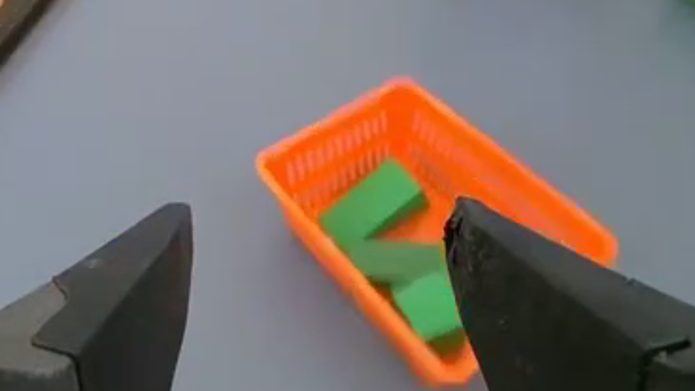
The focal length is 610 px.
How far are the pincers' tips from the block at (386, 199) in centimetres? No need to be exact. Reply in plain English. 26 cm in a straight line.
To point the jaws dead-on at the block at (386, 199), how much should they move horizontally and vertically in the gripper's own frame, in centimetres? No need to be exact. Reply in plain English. Go 6 cm right and 10 cm down.
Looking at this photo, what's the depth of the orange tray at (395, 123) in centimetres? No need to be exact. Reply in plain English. 38 cm or so.
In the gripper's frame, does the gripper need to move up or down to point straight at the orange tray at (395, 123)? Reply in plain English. You'd move down.
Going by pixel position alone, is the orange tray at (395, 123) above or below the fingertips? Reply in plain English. The orange tray at (395, 123) appears above the fingertips in the 2D image.
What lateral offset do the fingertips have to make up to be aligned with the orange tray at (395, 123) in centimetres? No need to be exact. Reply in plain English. Just about 7 cm right.
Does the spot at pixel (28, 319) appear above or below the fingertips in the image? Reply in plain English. The spot at pixel (28, 319) appears below the fingertips in the image.
